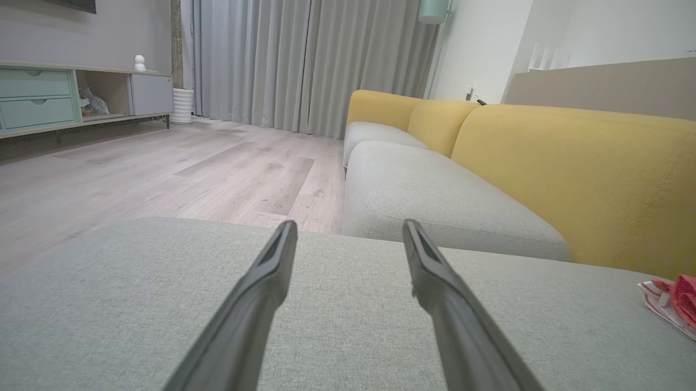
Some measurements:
estimated depth of the spot at pixel (56,214) = 95 cm.
the spot at pixel (130,202)-to-spot at pixel (213,148) depth gap = 102 cm.
sensor-to-spot at pixel (223,106) distance = 343 cm.
Euclidean the spot at pixel (171,218)–the spot at pixel (130,202) = 97 cm.
closer to camera (the spot at pixel (171,218) vs the spot at pixel (378,40)) = The spot at pixel (171,218).
the spot at pixel (223,106) to the spot at pixel (56,214) straight line = 287 cm.
